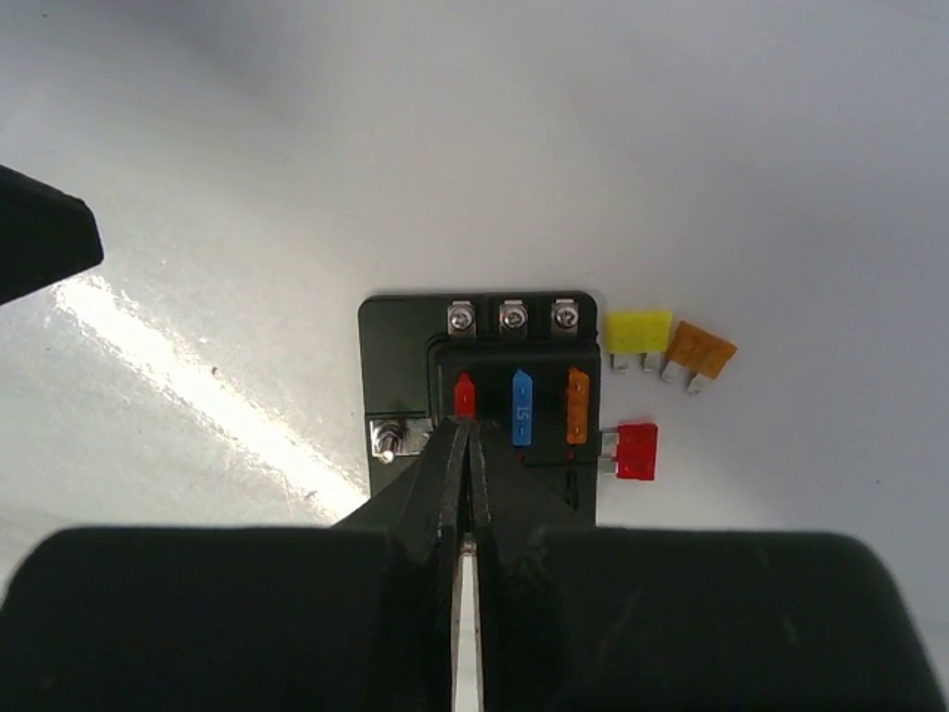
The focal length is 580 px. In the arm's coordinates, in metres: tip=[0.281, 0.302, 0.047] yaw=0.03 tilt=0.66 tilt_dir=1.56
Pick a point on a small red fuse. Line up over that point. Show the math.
Small red fuse: at (463, 396)
Spot straight below the gripper: (457, 395)
Gap right in the image ≈ 0.001 m
Gap up in the image ≈ 0.006 m
Image right, in the arm's axes = (cos(yaw), sin(yaw)) = (cos(0.03), sin(0.03)) = (1.000, 0.030)
Image up, in the arm's axes = (-sin(yaw), cos(yaw)) = (-0.030, 1.000)
Move = gap right * image right + gap up * image up = 0.001 * (1.000, 0.030) + 0.006 * (-0.030, 1.000) = (0.001, 0.006) m
New position = tip + move = (0.281, 0.302) + (0.001, 0.006) = (0.282, 0.308) m
Distance to move = sqrt(0.001^2 + 0.006^2) = 0.006 m
Already lined up (within 0.02 m)? 0.006 < 0.02, so yes
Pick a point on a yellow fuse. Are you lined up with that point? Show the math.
Yellow fuse: at (633, 333)
Spot straight below the gripper: (457, 395)
Gap right in the image ≈ 0.053 m
Gap up in the image ≈ 0.019 m
Image right, in the arm's axes = (cos(yaw), sin(yaw)) = (cos(0.03), sin(0.03)) = (1.000, 0.030)
Image up, in the arm's axes = (-sin(yaw), cos(yaw)) = (-0.030, 1.000)
Move = gap right * image right + gap up * image up = 0.053 * (1.000, 0.030) + 0.019 * (-0.030, 1.000) = (0.052, 0.021) m
New position = tip + move = (0.281, 0.302) + (0.052, 0.021) = (0.333, 0.323) m
Distance to move = sqrt(0.052^2 + 0.021^2) = 0.056 m
Lined up (within 0.02 m)? 0.056 >= 0.02, so no
